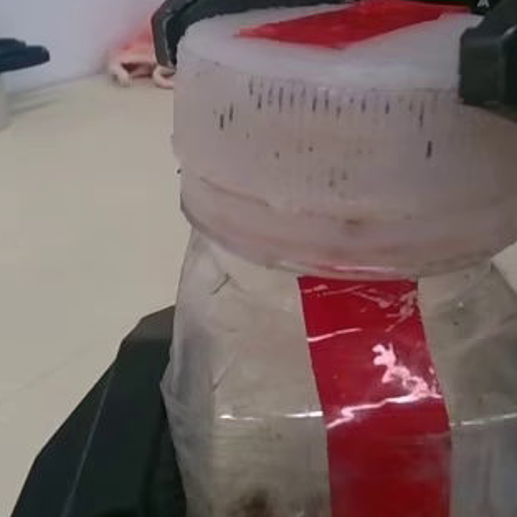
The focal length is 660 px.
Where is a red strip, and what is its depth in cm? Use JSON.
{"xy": [372, 365], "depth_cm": 5.9}
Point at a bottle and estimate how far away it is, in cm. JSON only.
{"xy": [365, 403], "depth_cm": 5.8}
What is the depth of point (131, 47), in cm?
72.7
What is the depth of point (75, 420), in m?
0.068
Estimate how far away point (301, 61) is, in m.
0.057
